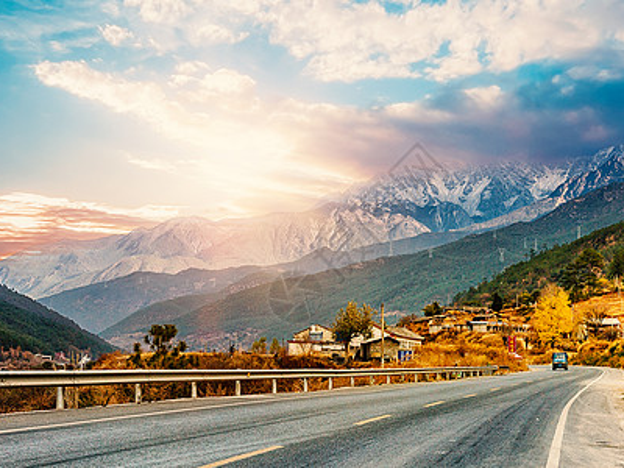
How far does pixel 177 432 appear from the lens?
36.8 feet

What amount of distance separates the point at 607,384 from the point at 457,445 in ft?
90.8

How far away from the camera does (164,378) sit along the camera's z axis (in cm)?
1907

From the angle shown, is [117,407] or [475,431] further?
[117,407]

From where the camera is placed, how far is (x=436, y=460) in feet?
29.2

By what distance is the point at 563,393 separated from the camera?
2578 centimetres

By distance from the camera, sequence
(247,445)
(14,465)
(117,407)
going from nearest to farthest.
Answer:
(14,465)
(247,445)
(117,407)

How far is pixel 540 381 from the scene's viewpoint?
3752 cm

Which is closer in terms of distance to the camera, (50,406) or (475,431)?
(475,431)

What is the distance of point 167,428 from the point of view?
469 inches

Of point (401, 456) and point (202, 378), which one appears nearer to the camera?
point (401, 456)

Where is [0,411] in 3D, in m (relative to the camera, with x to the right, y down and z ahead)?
(-7.16, 4.09, 15.76)

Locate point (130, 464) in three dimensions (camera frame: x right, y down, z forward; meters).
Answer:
(-2.18, 2.78, 8.13)

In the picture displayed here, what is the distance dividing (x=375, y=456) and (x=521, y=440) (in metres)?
3.71

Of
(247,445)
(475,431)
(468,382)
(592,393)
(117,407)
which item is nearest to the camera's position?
(247,445)

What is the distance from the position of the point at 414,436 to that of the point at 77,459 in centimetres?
565

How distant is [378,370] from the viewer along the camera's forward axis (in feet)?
112

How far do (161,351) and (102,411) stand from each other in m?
34.1

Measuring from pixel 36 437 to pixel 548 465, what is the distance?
7604 mm

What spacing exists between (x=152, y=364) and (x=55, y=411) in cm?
2779

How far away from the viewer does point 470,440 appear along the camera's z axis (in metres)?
11.0

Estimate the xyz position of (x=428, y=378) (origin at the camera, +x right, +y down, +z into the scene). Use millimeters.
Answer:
(8035, 9964, 45008)

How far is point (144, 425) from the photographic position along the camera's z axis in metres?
12.4
